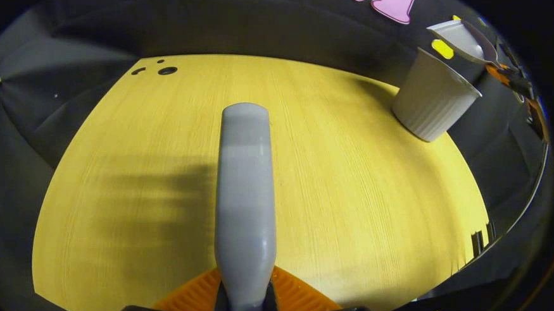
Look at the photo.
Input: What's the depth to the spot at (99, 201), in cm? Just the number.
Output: 19.6
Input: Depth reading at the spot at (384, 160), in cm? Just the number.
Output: 36.4
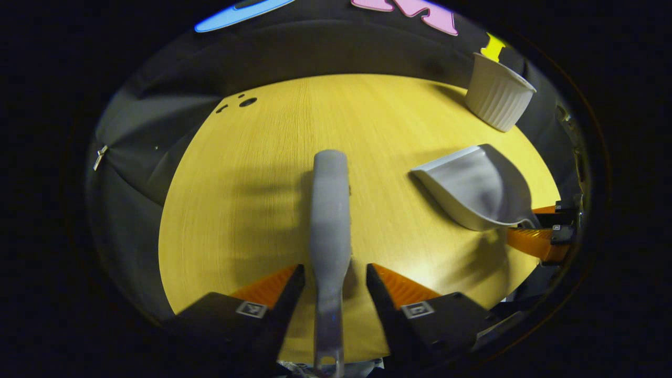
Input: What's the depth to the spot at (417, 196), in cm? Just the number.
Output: 19.6
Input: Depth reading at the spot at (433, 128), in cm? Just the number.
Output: 26.3
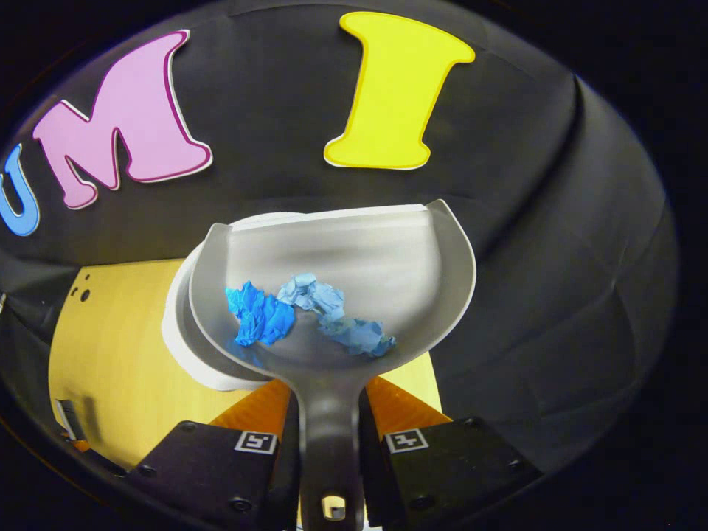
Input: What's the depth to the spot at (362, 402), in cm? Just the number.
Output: 9.7
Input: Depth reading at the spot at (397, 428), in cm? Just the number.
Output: 7.2
